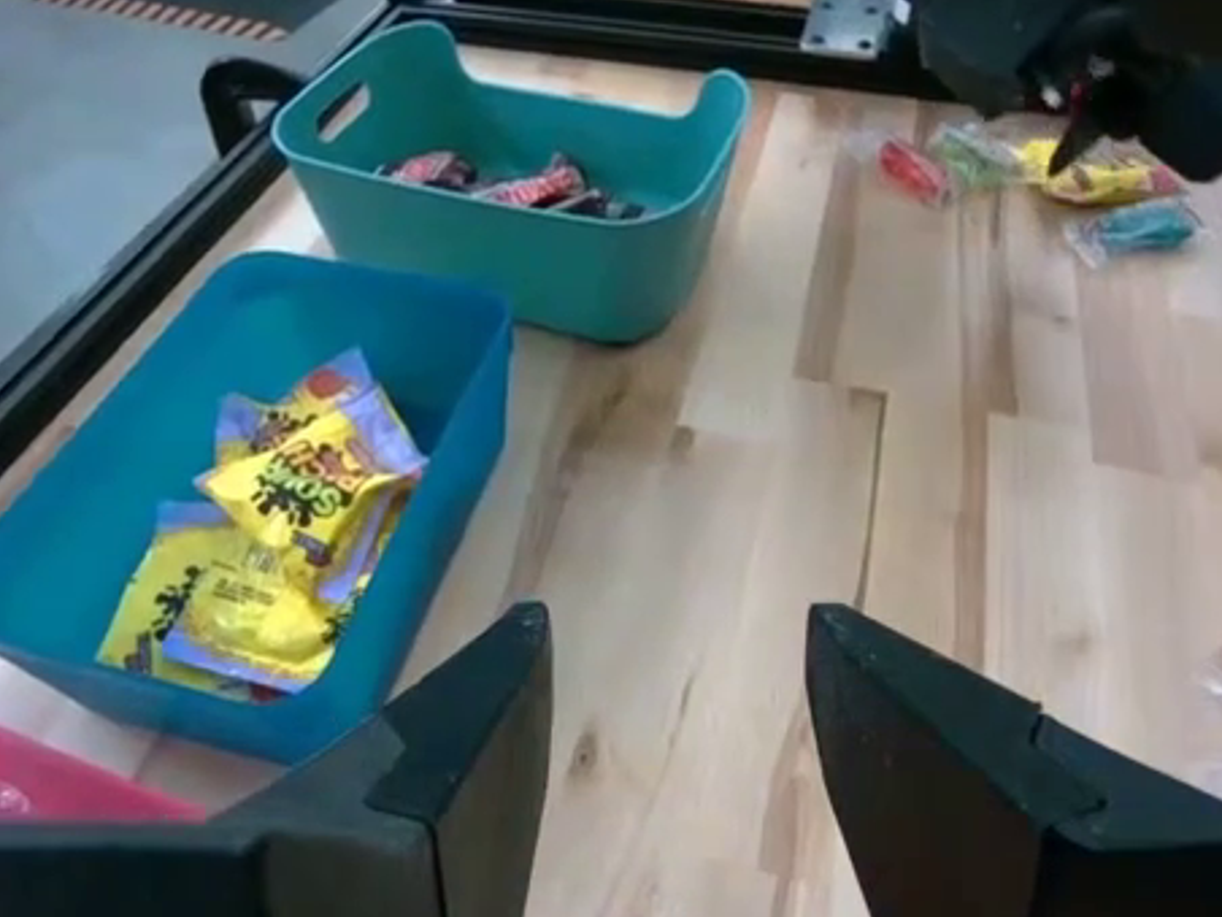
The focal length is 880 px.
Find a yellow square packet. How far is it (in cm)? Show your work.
Location: (298, 493)
Edges: (248, 532), (411, 447)
Apparent span = √((411 - 248)² + (532 - 447)²) = 184 px
Actual span ≈ 6.6 cm
Distance from the camera = focal length × actual span / apparent span = 880 × 6.6 / 184 = 31.6 cm
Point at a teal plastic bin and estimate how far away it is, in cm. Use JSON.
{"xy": [285, 307], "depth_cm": 37.0}
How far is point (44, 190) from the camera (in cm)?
206.2
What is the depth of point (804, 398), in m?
0.392
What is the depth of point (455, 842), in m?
0.062
